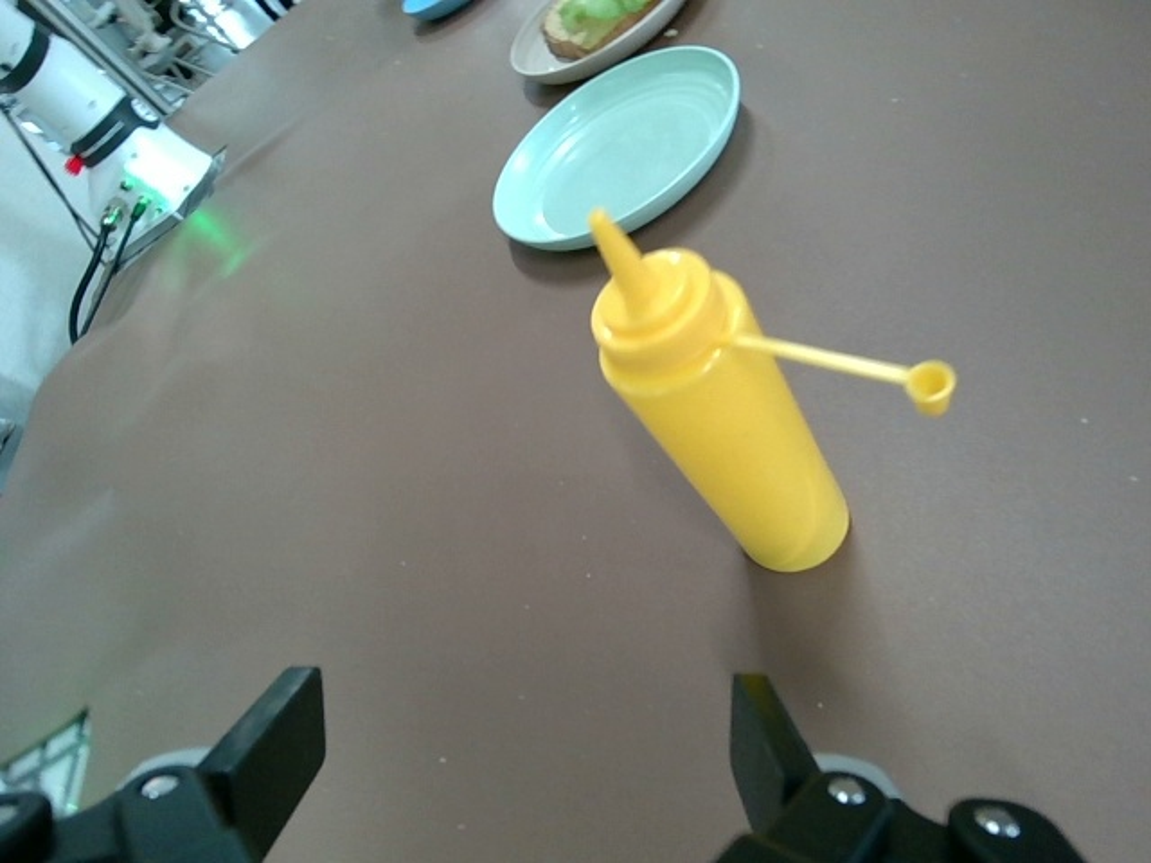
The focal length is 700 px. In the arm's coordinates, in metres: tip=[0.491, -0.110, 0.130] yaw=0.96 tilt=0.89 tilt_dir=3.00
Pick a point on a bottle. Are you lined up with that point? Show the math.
Bottle: pixel (713, 400)
Going straight down, the gripper lands at: (730, 785)
Gap right in the picture: about 0.050 m (measured parallel to the ground, though from here the point appears left of the landing spot)
Gap up in the picture: about 0.077 m
Picture right, in the arm's axes = (cos(yaw), sin(yaw)) = (cos(0.96), sin(0.96)) = (0.574, 0.819)
Picture up, in the arm's axes = (-sin(yaw), cos(yaw)) = (-0.819, 0.574)
Move = gap right * picture right + gap up * picture up = 0.050 * (0.574, 0.819) + 0.077 * (-0.819, 0.574) = (-0.034, 0.085) m
New position = tip + move = (0.491, -0.110) + (-0.034, 0.085) = (0.457, -0.025) m
Length of the move = sqrt((-0.034)^2 + 0.085^2) = 0.092 m
Lined up (within 0.02 m)? 0.092 >= 0.02, so no
